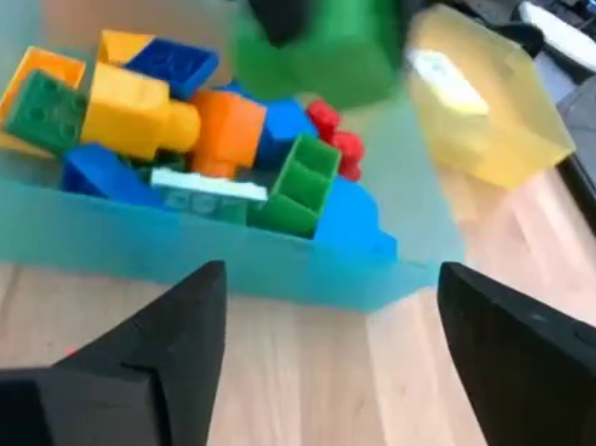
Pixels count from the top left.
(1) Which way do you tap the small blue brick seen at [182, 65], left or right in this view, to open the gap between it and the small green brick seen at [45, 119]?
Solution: right
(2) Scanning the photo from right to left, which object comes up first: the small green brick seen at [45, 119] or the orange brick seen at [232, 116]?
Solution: the orange brick
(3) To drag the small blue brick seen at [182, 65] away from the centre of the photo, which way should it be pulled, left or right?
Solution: left
